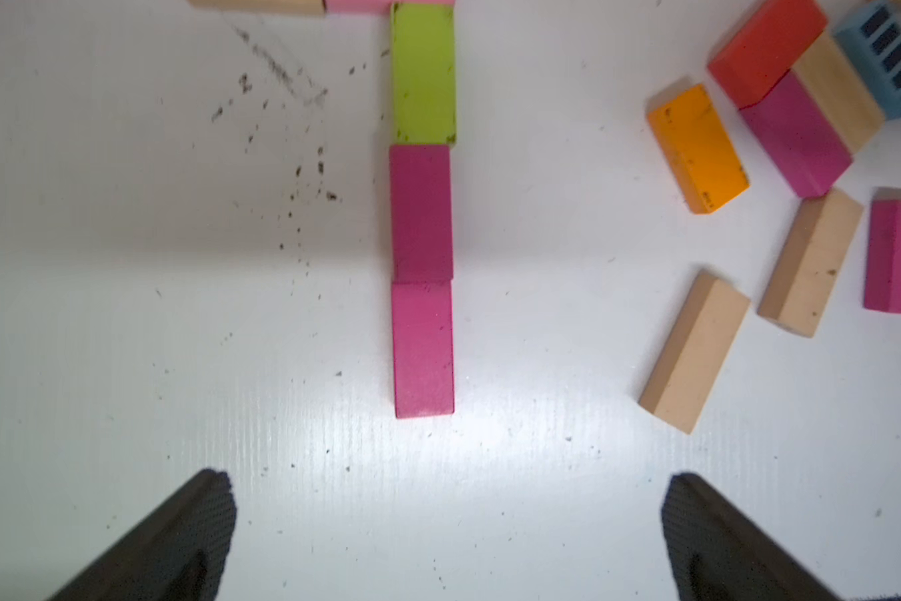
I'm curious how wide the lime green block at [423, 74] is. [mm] 29 mm
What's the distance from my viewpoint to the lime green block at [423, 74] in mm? 205 mm
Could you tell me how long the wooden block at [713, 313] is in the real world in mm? 74 mm
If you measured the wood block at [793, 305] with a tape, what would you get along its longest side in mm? 76 mm
